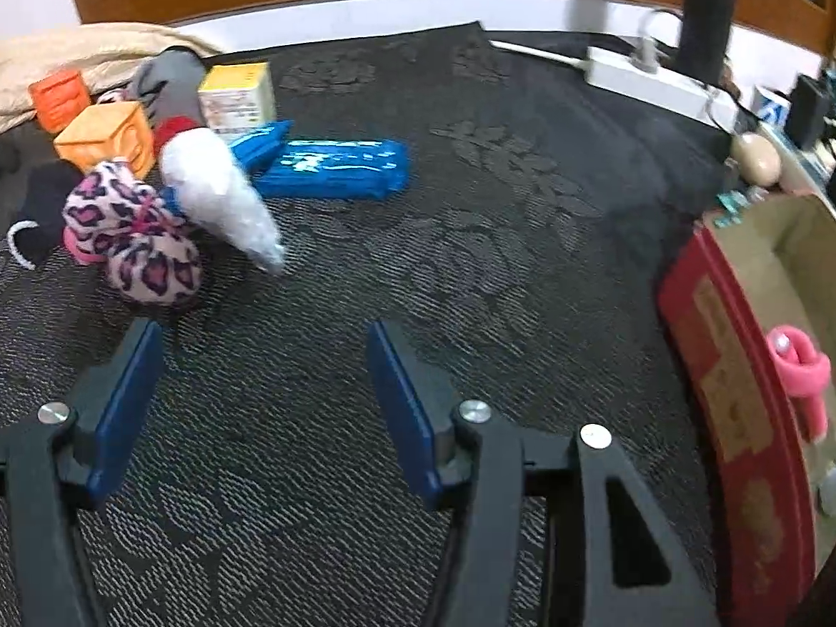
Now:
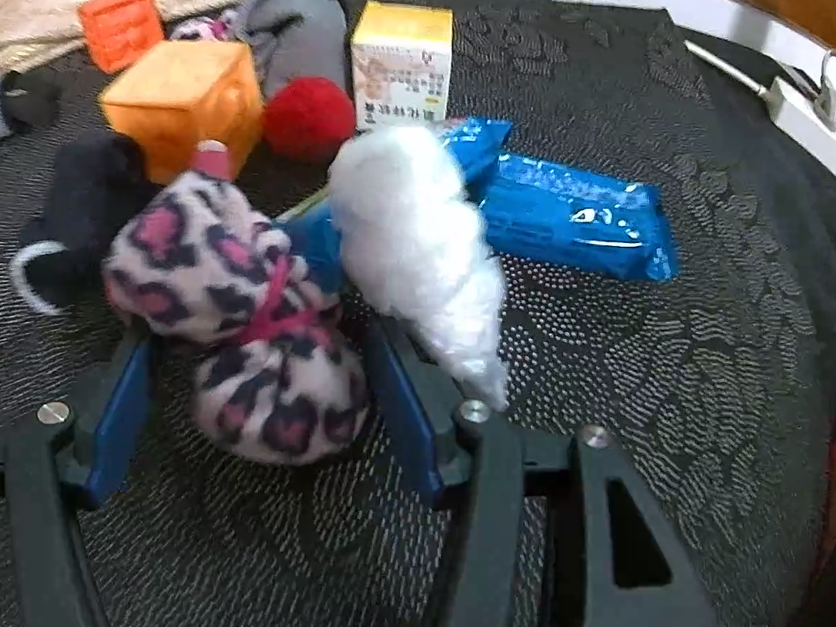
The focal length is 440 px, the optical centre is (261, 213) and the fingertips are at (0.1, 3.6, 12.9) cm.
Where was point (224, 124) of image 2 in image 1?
[128, 151]
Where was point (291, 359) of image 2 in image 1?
[153, 237]
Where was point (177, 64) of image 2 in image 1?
[97, 117]
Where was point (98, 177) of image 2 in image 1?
[55, 182]
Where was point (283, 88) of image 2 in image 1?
[160, 126]
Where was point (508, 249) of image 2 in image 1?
[293, 193]
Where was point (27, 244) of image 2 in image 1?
[13, 225]
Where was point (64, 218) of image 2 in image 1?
[36, 207]
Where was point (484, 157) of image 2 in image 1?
[272, 142]
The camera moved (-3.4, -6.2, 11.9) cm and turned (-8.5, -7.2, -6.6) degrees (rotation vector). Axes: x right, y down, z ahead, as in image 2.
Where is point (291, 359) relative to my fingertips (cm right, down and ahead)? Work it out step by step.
Match in image 1: (153, 237)
Lens distortion: small
With the camera's turn undone = (153, 237) rotated by (8.5, 7.2, 6.6) degrees = (212, 163)
Disparity in y = 163 − 359 = -196 px
Pixels from centre = 163 − 213 = -50 px
Depth = (focal length × move down − pixels from centre × move ahead) ÷ disparity = (440 × (-6.2) − (-50) × 11.9) ÷ (-196) = (-2728 − (-595)) ÷ (-196) = -2133 ÷ (-196) = 10.9 cm
Right of the camera ≈ 0.8 cm
Down from the camera ≈ 3.8 cm
Offset = (right, down, depth) − fingertips = (0.8, 3.8, 10.9) − (0.1, 3.6, 12.9) = (0.7, 0.2, -2.0) cm
Between the fingers? yes
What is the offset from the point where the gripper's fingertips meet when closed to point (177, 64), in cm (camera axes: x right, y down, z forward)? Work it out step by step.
Match in image 1: (97, 117)
Lens distortion: too large to triangulate
Depth ≈ 19.5 cm
Right of the camera ≈ -3.9 cm
Down from the camera ≈ -6.9 cm
Offset = (right, down, depth) − fingertips = (-3.9, -6.9, 19.5) − (0.1, 3.6, 12.9) = (-4.0, -10.5, 6.6) cm
Between the fingers? no
